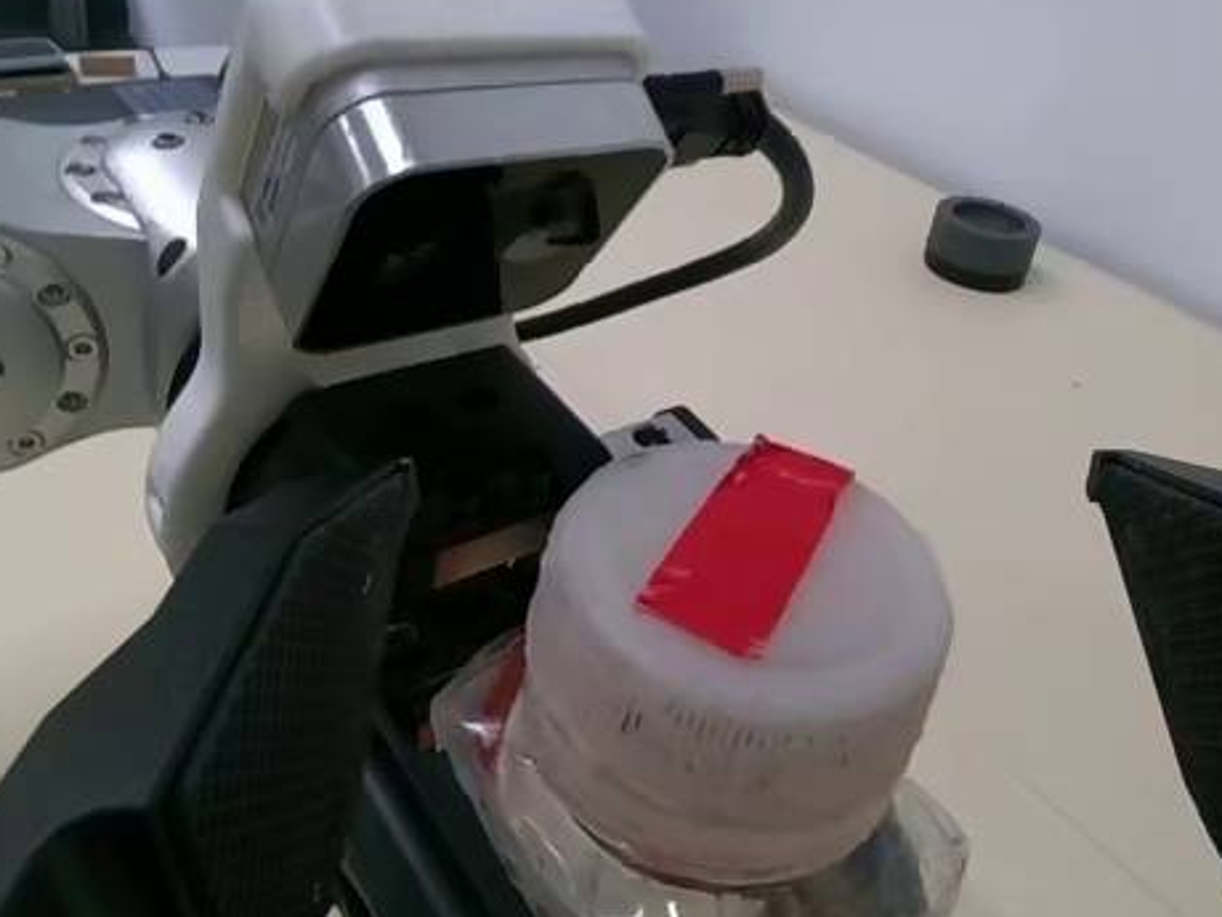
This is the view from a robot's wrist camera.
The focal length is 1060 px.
I'm curious how wide the red label strip at (737, 562) is. In metres, please.
I'd put it at 0.011 m.
distance from camera to the red label strip at (737, 562)? In metres, please.
Close to 0.095 m.
Taking depth into account, what's the distance between the red label strip at (737, 562) and the bottle at (702, 809)? In metres, please.
Straight line: 0.021 m.
